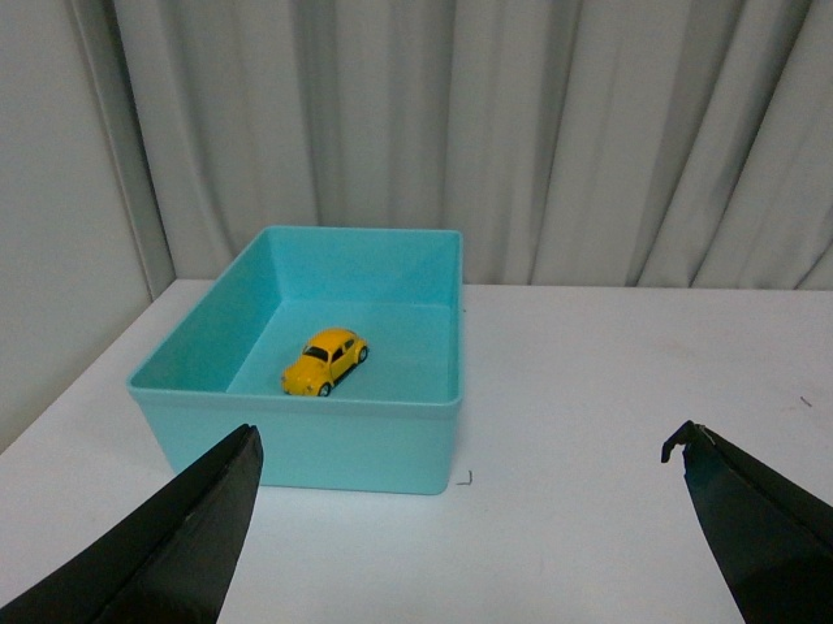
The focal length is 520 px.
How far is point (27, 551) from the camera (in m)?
0.372
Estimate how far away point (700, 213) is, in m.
0.634
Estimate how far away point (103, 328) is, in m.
0.579
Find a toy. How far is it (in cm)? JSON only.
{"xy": [333, 351], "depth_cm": 49.6}
